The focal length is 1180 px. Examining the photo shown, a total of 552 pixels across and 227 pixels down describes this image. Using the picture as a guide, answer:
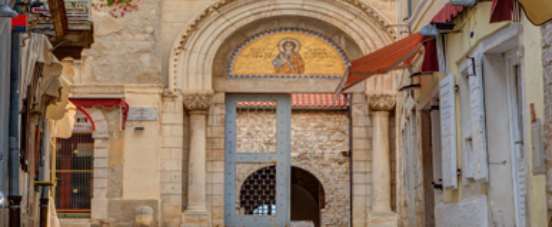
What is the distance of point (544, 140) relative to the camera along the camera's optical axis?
10.4 m

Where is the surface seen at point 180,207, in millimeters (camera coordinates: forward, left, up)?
(25947, 2086, -2068)

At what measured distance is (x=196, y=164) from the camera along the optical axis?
26.3 m

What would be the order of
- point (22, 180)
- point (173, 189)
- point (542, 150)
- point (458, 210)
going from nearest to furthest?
point (542, 150), point (458, 210), point (22, 180), point (173, 189)

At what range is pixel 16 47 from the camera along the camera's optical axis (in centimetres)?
1454

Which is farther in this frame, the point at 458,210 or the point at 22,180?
the point at 22,180

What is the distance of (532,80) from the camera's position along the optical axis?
10682mm

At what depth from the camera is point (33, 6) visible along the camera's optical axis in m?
14.2

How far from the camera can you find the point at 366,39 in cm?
2658

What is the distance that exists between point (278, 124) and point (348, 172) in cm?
358

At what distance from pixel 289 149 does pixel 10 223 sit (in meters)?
13.3

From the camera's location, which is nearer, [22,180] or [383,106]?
[22,180]

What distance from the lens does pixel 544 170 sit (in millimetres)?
10441

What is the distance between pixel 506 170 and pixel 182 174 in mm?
14639

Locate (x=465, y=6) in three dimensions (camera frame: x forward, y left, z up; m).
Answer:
(12.65, -2.05, 1.16)

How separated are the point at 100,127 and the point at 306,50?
200 inches

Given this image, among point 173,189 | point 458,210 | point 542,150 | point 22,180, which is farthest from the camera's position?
point 173,189

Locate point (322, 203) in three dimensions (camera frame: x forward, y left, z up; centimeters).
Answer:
(3115, -123, -238)

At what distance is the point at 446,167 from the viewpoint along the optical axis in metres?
14.4

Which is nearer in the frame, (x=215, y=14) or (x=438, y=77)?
(x=438, y=77)

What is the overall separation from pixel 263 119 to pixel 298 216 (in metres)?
6.59

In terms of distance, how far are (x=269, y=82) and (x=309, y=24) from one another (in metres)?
1.65

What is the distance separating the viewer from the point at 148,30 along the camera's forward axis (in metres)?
26.4
